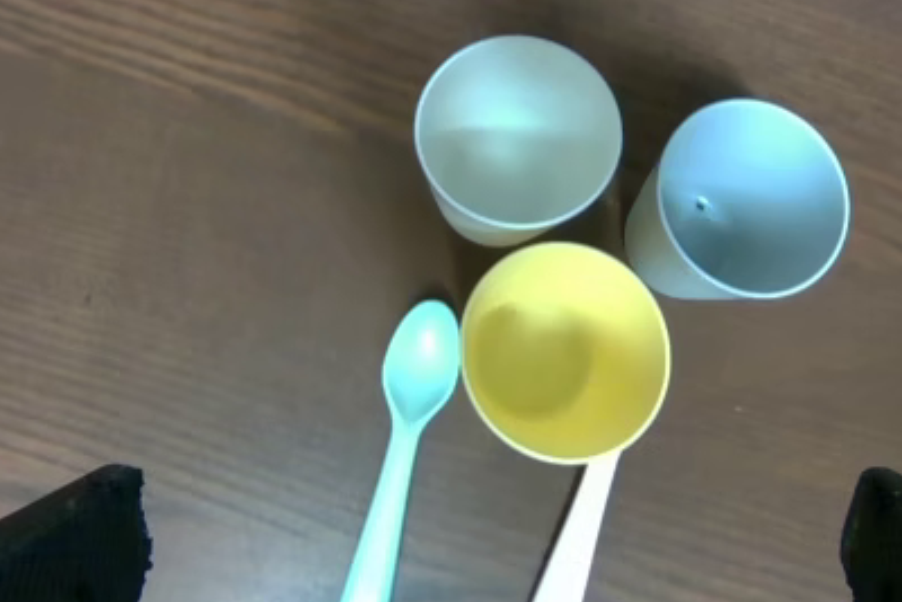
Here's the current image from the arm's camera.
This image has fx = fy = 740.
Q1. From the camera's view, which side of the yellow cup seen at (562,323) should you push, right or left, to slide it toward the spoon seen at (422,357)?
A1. Right.

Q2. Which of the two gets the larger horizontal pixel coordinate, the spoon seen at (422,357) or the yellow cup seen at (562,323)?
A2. The yellow cup.

